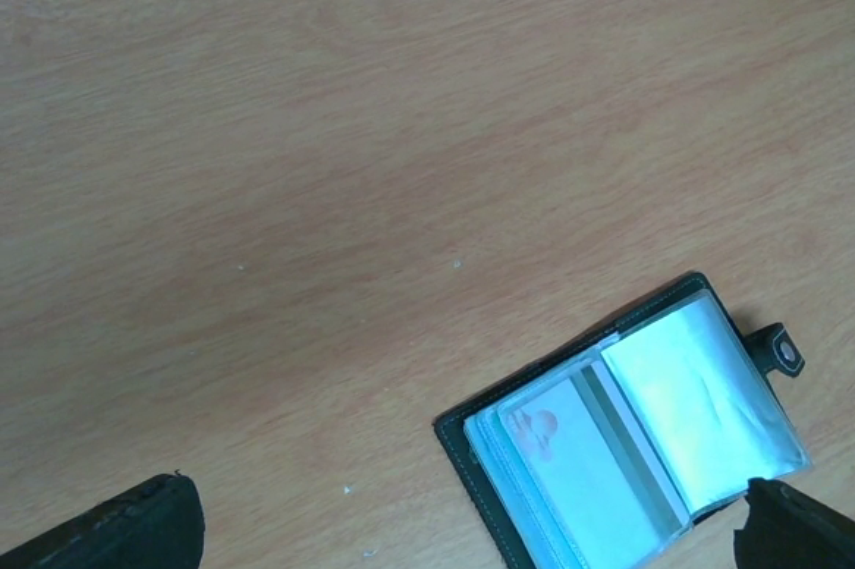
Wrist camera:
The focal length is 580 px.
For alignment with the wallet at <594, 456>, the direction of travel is right.
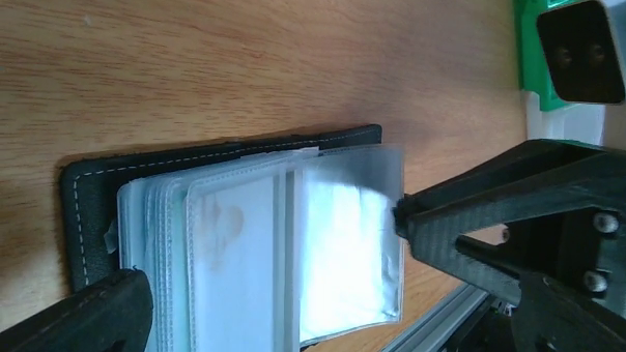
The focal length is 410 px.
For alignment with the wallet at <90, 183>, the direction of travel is left.
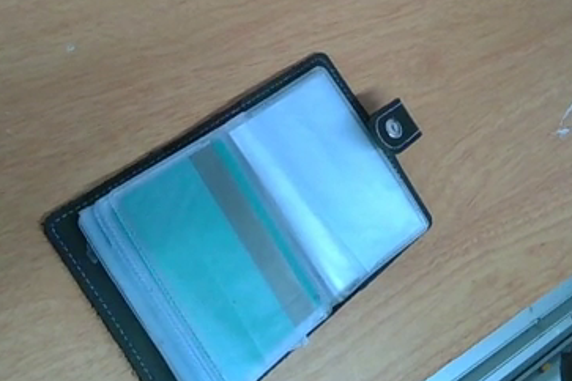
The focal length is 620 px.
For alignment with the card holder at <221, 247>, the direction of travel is left.
